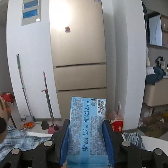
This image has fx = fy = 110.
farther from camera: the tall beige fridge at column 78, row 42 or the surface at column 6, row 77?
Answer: The surface at column 6, row 77
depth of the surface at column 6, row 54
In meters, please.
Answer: 2.727 meters
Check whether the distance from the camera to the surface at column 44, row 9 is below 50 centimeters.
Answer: No
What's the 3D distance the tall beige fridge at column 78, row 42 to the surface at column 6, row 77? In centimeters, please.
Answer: 289.1 centimeters
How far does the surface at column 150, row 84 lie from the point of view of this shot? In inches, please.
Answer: 47.1 inches
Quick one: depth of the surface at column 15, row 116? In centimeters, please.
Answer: 193.4 centimeters
